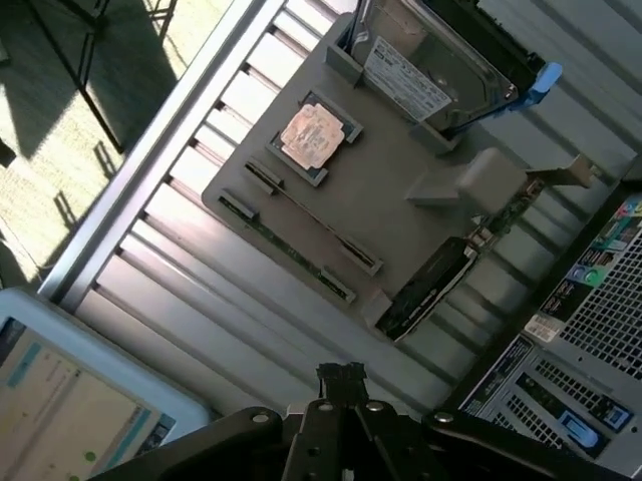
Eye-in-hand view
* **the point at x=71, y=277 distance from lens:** 35.8cm
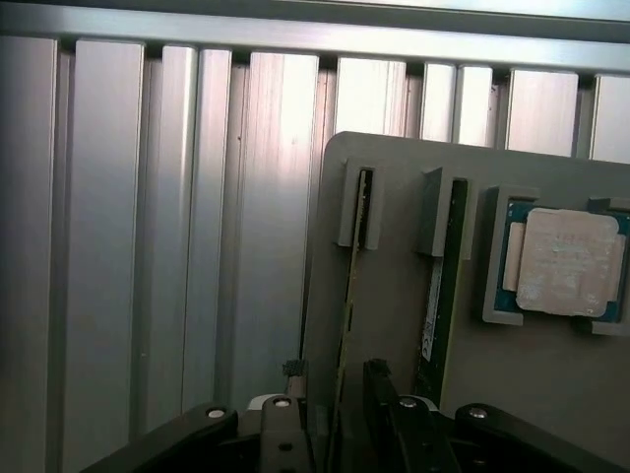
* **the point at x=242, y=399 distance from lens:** 18.0cm
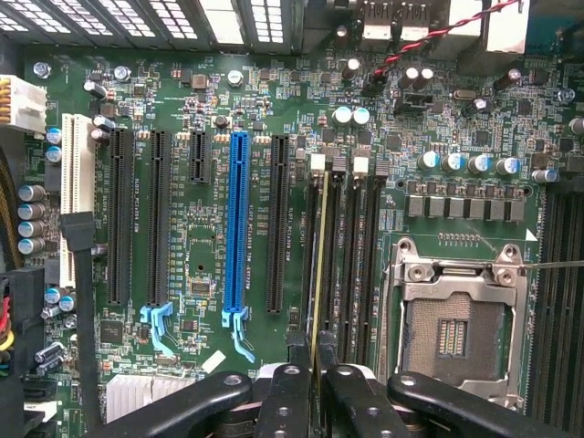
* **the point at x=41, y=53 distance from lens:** 18.5cm
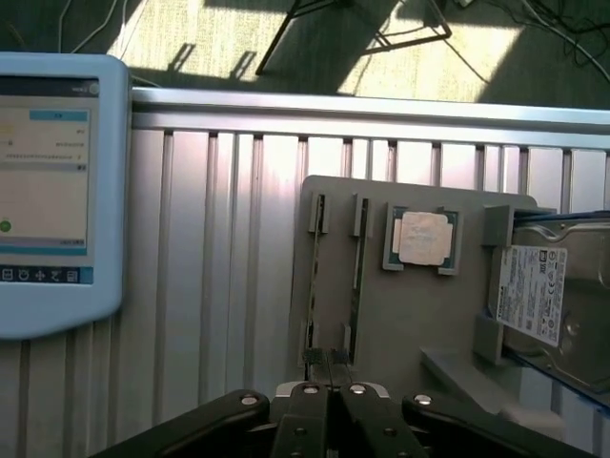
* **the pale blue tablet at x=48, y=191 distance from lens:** 29.7cm
